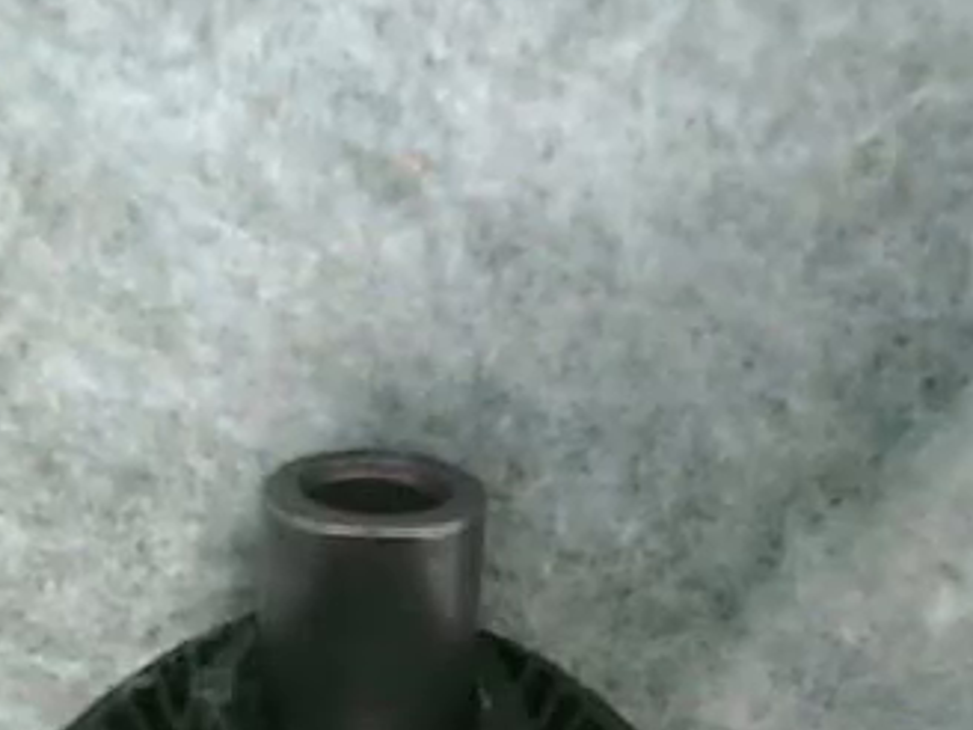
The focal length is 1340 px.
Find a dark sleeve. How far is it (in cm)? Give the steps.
Location: (366, 627)
Edge pixels: (264, 676), (474, 680)
Span in the image = √((474 - 264)² + (680 - 676)²) = 210 px
Real span ≈ 1.7 cm
Distance = focal length × real span / span in the image = 1340 × 1.7 / 210 = 10.8 cm
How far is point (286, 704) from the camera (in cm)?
10.8
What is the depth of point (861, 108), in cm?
10.7
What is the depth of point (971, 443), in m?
0.116
